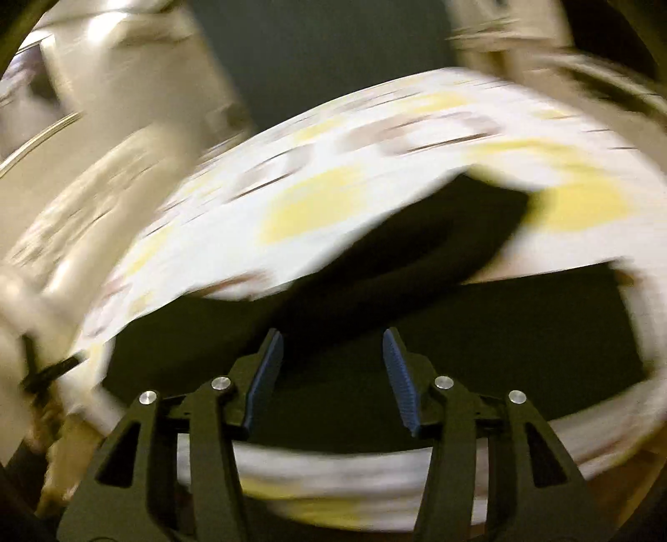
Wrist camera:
For my depth test, please say which of pixel (x=499, y=202) and pixel (x=541, y=218) is the farther object.
1. pixel (x=541, y=218)
2. pixel (x=499, y=202)
Answer:
2
For my depth test, please say which of pixel (x=297, y=164) and pixel (x=250, y=156) is the farther object.
1. pixel (x=297, y=164)
2. pixel (x=250, y=156)
Answer:
2
For my depth test, please say which of pixel (x=340, y=294) and pixel (x=313, y=445) is the farther object.
1. pixel (x=340, y=294)
2. pixel (x=313, y=445)
Answer:
1
If you measured straight from pixel (x=499, y=202) to pixel (x=313, y=445) with a ruler, what would you get?
1. 34.8 centimeters
2. 75.8 centimeters
Answer:
1
Based on this photo, what's the distance between pixel (x=541, y=218) and pixel (x=250, y=156)?
1. 113.8 centimeters
2. 164.8 centimeters
Answer:
1
Does pixel (x=319, y=182) sit beyond the 120 centimeters mark from the camera?
1. No
2. Yes
Answer:
1
Judging from the image, how far is pixel (x=340, y=294) from pixel (x=319, y=182)?
1. 34.1 centimeters
2. 18.9 centimeters
Answer:
1
